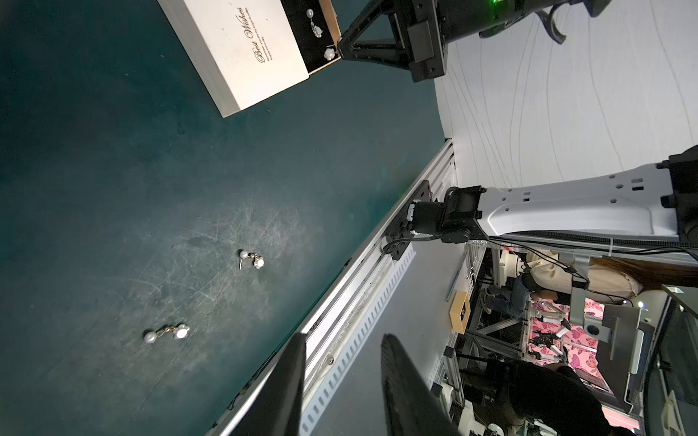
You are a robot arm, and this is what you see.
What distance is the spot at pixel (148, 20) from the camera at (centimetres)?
The spot at pixel (148, 20) lies at roughly 18.5 cm from the camera.
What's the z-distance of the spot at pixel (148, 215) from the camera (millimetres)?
In this image, the depth of the spot at pixel (148, 215) is roughly 191 mm.
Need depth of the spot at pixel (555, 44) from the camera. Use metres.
The range from the camera to the spot at pixel (555, 44) is 0.480 m.
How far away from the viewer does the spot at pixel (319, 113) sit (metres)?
The z-distance from the camera to the spot at pixel (319, 113) is 0.317 m.
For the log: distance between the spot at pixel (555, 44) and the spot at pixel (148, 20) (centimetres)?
The actual distance between the spot at pixel (555, 44) and the spot at pixel (148, 20) is close to 65.8 cm.
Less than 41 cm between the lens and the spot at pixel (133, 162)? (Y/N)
Y
